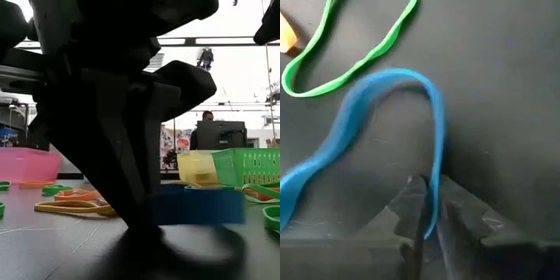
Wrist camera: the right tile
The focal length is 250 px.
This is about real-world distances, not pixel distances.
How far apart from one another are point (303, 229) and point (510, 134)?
0.10 metres

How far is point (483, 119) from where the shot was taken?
0.348 ft

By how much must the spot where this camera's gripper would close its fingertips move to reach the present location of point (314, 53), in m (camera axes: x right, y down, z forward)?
(-0.052, -0.059, 0.001)

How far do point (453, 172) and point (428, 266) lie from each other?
0.136 ft

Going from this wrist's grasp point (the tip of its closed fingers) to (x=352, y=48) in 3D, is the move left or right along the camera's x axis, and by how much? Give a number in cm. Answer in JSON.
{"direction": "left", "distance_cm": 3.4}

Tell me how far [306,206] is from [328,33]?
7.8cm

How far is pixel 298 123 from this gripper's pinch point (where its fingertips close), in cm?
6.5

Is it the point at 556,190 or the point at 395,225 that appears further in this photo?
the point at 556,190

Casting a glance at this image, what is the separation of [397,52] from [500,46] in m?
0.04

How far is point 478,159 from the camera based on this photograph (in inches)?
4.17

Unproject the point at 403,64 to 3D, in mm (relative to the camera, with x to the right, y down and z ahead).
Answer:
(-7, -33, 108)

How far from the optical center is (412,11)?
109 mm

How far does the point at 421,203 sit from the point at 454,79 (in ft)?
0.18

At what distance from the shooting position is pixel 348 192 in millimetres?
109

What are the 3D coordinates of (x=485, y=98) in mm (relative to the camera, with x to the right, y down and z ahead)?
(27, -17, 106)

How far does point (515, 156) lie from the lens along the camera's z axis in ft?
0.34

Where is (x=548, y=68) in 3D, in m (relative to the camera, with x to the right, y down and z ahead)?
(0.052, -0.029, 0.105)

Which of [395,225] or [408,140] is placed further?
[408,140]

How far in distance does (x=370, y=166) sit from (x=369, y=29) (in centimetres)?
6.0

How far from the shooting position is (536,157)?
0.342 ft

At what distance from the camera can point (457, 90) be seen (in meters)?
0.11

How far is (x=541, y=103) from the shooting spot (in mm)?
105

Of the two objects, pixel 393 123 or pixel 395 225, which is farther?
pixel 393 123

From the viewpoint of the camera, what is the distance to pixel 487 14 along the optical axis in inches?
4.19
